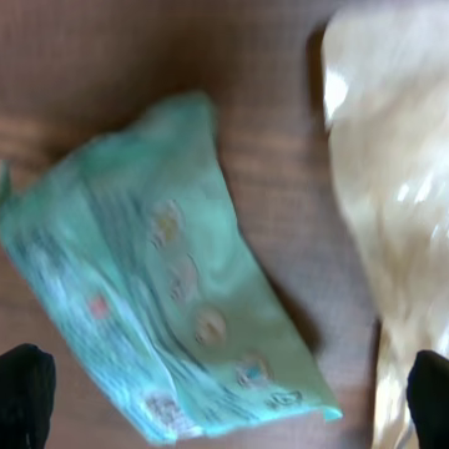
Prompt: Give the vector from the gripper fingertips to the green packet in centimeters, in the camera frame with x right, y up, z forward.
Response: -2.8, 2.9, 1.8

